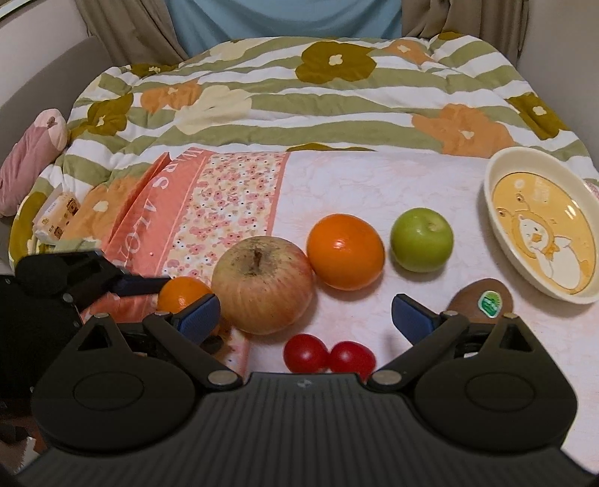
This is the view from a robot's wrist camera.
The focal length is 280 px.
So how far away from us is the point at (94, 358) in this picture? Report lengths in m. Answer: 0.052 meters.
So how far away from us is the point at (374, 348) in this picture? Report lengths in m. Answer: 0.196 meters.
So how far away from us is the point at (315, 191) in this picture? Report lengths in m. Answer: 0.289 meters.
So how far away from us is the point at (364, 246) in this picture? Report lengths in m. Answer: 0.197 meters.
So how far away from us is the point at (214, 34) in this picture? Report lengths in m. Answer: 1.146 meters.
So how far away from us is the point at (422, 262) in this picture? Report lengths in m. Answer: 0.199 meters.
